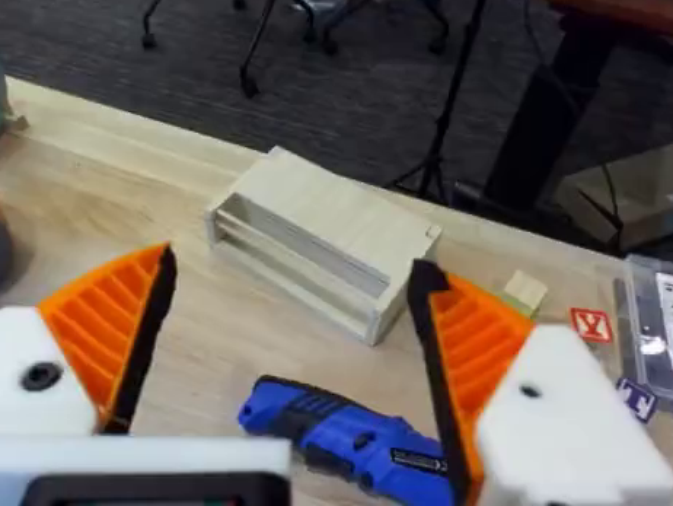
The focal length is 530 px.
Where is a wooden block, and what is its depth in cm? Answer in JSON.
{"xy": [316, 244], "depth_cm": 46.6}
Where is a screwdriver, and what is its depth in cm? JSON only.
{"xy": [347, 429], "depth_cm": 36.9}
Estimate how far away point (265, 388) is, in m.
0.392
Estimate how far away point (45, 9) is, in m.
2.558
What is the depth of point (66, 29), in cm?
243.8
